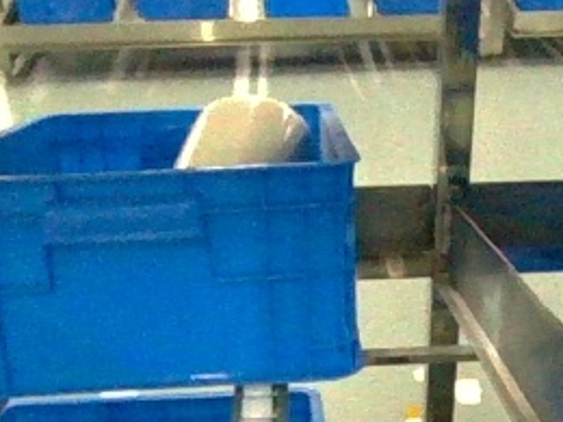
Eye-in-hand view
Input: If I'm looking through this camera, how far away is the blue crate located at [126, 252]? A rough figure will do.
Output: 606 millimetres
